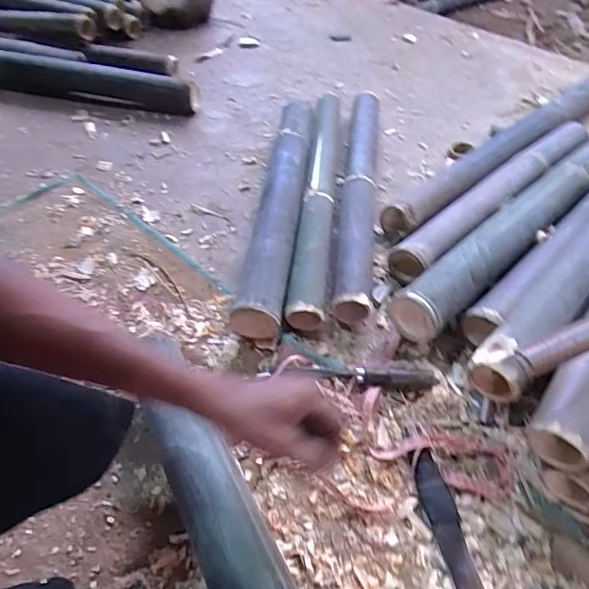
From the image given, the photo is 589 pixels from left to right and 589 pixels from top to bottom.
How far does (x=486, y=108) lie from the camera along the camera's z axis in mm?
1139

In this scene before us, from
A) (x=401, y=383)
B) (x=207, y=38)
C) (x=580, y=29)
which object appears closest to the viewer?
(x=401, y=383)

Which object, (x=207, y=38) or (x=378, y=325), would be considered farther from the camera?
(x=207, y=38)

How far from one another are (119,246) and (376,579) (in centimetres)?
64.1

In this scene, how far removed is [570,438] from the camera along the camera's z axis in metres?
0.52

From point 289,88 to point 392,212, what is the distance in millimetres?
551

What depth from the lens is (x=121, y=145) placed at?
1009 millimetres

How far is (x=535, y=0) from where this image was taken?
2.12 m

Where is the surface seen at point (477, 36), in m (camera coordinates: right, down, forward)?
(0.581, -0.822, 1.463)

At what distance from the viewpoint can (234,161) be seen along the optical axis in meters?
1.00

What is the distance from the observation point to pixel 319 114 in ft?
3.46

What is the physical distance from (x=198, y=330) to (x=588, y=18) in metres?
2.25

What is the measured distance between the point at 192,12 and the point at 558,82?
3.418ft

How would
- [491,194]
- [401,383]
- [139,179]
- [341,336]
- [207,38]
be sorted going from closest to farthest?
[401,383], [341,336], [491,194], [139,179], [207,38]

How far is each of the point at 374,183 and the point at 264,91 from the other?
0.47 metres

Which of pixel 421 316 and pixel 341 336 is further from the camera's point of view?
pixel 341 336

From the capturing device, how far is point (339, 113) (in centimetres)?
107.7

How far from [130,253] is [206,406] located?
1.613 feet

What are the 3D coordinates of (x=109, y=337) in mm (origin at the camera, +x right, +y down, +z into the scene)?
(-153, 35, 386)

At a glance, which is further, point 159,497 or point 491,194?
point 491,194

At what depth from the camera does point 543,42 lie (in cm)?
186.7

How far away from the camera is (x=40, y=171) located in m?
0.95

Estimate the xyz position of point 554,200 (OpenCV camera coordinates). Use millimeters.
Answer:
(470, -170, 841)
